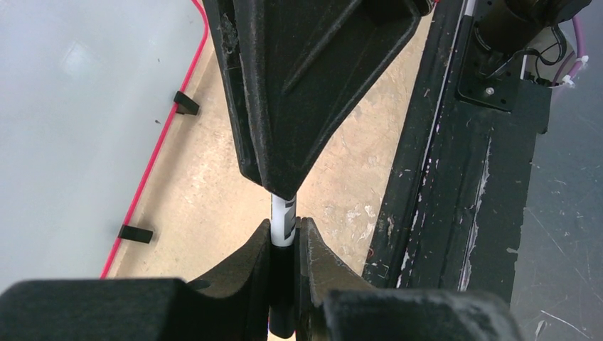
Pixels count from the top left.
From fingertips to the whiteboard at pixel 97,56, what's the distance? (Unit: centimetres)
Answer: ~22.8 cm.
